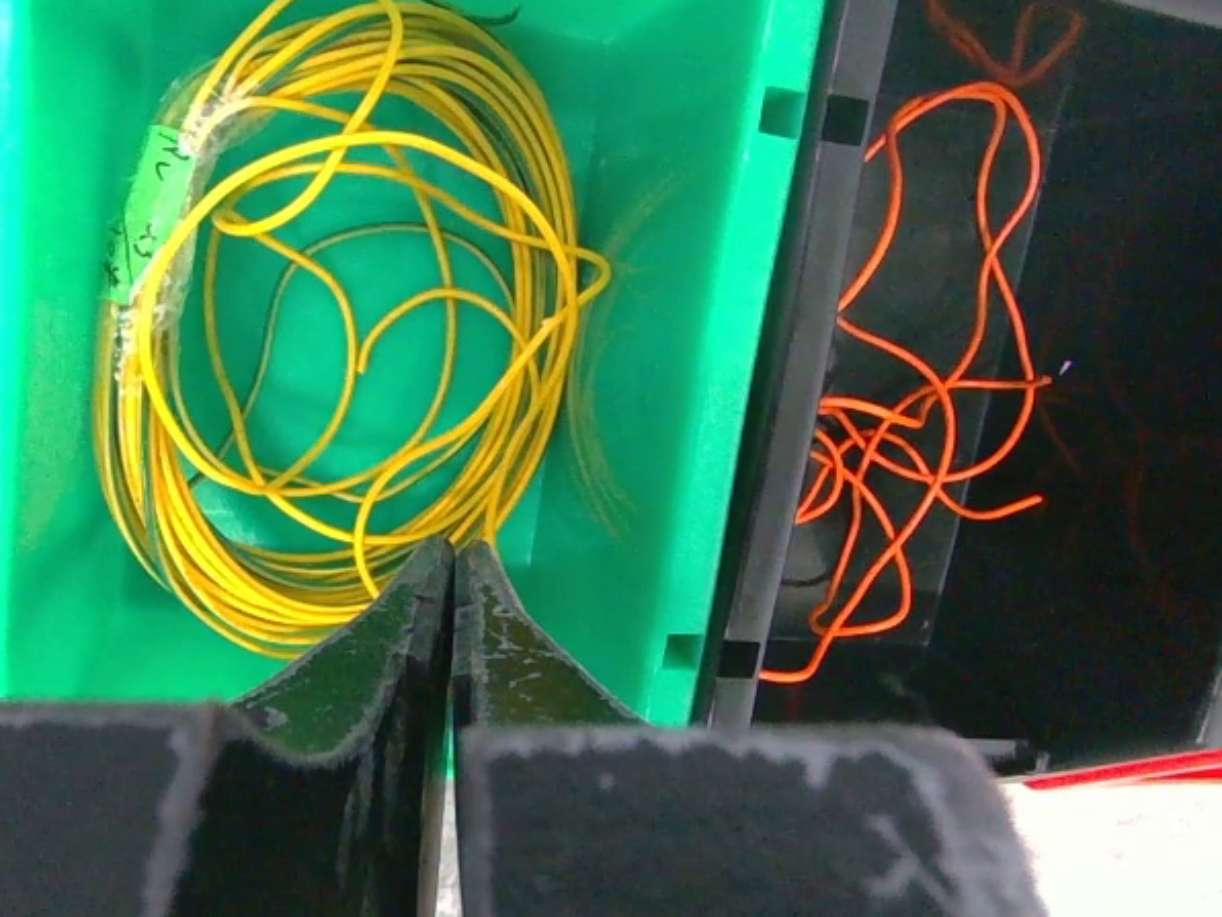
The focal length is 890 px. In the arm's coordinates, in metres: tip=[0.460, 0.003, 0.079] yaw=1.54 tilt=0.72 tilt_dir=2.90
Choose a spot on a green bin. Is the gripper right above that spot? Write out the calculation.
Green bin: pixel (661, 40)
Where the gripper would land: (420, 471)
Offset right in the picture ≈ 0.043 m
Offset up in the picture ≈ 0.091 m
Picture right, in the arm's axes = (cos(yaw), sin(yaw)) = (cos(1.54), sin(1.54)) = (0.031, 1.000)
Picture up, in the arm's axes = (-sin(yaw), cos(yaw)) = (-1.000, 0.031)
Move = offset right * picture right + offset up * picture up = 0.043 * (0.031, 1.000) + 0.091 * (-1.000, 0.031) = (-0.090, 0.046) m
New position = tip + move = (0.460, 0.003) + (-0.090, 0.046) = (0.370, 0.049) m
Length of the move = sqrt((-0.090)^2 + 0.046^2) = 0.101 m
Lined up (within 0.02 m)? 0.101 >= 0.02, so no
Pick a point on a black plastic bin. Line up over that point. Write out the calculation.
Black plastic bin: pixel (1073, 651)
Where the gripper would land: (420, 471)
Offset right in the picture ≈ 0.151 m
Offset up in the picture ≈ -0.039 m
Picture right, in the arm's axes = (cos(yaw), sin(yaw)) = (cos(1.54), sin(1.54)) = (0.031, 1.000)
Picture up, in the arm's axes = (-sin(yaw), cos(yaw)) = (-1.000, 0.031)
Move = offset right * picture right + offset up * picture up = 0.151 * (0.031, 1.000) + (-0.039) * (-1.000, 0.031) = (0.044, 0.150) m
New position = tip + move = (0.460, 0.003) + (0.044, 0.150) = (0.504, 0.153) m
Length of the move = sqrt(0.044^2 + 0.150^2) = 0.156 m
Lined up already (within 0.02 m)? 0.156 >= 0.02, so no
